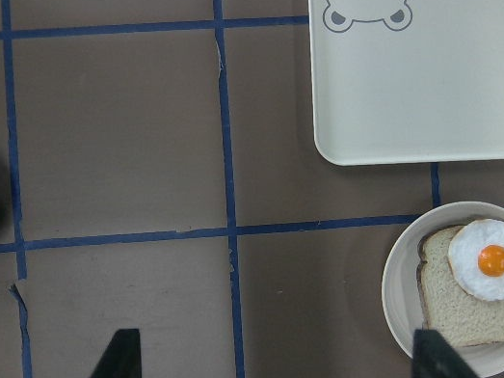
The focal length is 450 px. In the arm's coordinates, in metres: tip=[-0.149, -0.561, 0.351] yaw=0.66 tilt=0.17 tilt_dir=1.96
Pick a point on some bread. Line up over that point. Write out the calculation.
Bread: at (468, 320)
Going straight down, the gripper lands at: (239, 244)
Error right in the image ~ 0.257 m
Error up in the image ~ -0.089 m
Image right, in the arm's axes = (cos(yaw), sin(yaw)) = (cos(0.66), sin(0.66)) = (0.790, 0.613)
Image up, in the arm's axes = (-sin(yaw), cos(yaw)) = (-0.613, 0.790)
Move = error right * image right + error up * image up = 0.257 * (0.790, 0.613) + (-0.089) * (-0.613, 0.790) = (0.258, 0.087) m
Target = tip + move = (-0.149, -0.561) + (0.258, 0.087) = (0.109, -0.474) m
Length of the move = sqrt(0.258**2 + 0.087**2) = 0.272 m
Already lined up (within 0.02 m)? 0.272 >= 0.02, so no
